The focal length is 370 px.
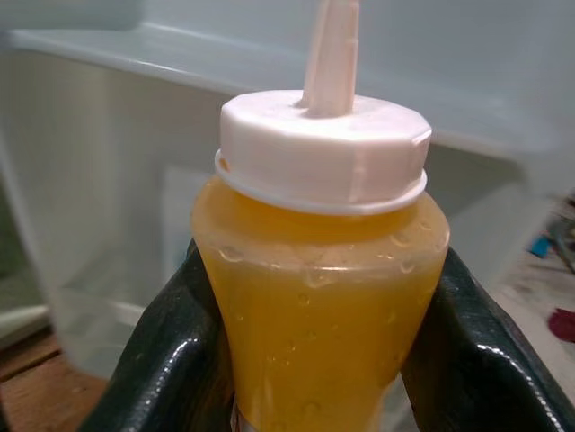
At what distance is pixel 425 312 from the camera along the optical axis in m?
0.065

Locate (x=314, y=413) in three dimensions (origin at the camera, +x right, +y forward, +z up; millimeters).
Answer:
(5, 67, -37)

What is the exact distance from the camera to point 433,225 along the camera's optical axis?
0.064m

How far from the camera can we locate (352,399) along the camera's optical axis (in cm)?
6.6

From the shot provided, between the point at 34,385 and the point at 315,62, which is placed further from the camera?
the point at 34,385

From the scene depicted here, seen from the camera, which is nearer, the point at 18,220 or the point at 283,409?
the point at 283,409

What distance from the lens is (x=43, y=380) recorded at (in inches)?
17.78

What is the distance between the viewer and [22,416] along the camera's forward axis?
42.3cm

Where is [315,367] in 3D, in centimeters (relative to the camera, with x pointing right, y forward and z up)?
(0.5, 6.1, -2.6)

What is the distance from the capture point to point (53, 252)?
285mm

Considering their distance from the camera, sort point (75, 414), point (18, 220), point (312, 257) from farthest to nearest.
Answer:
point (75, 414), point (18, 220), point (312, 257)

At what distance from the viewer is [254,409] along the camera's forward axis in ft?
0.224

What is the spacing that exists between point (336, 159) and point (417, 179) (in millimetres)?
18

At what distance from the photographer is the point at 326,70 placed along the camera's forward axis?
59 millimetres

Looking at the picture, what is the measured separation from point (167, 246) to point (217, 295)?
0.300 m

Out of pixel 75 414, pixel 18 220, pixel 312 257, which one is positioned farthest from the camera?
pixel 75 414

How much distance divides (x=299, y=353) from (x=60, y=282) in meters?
0.308

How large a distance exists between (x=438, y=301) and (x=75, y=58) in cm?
21.6

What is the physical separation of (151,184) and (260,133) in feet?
0.913

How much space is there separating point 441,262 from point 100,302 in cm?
31.9

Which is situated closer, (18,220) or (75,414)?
(18,220)

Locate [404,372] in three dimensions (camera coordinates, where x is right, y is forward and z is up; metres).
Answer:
(0.024, 0.074, -0.033)

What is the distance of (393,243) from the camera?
0.058 meters
